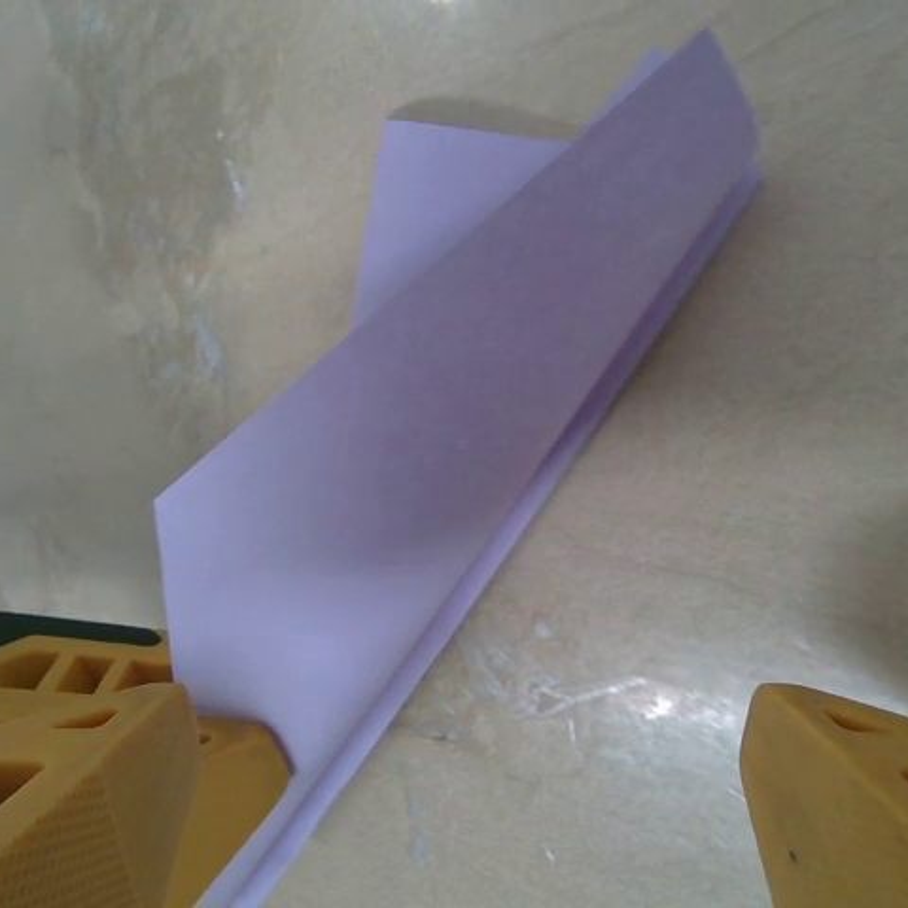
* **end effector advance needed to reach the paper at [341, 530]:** 3 cm.
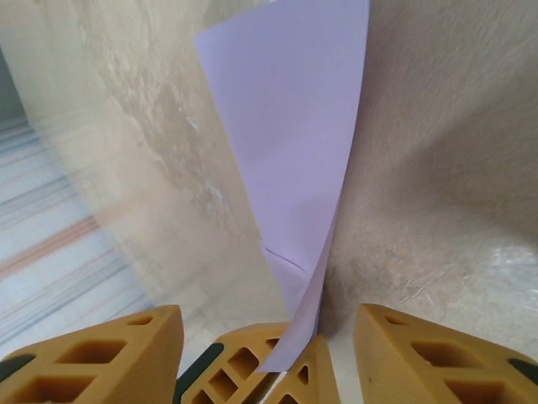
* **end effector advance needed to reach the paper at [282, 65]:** 5 cm.
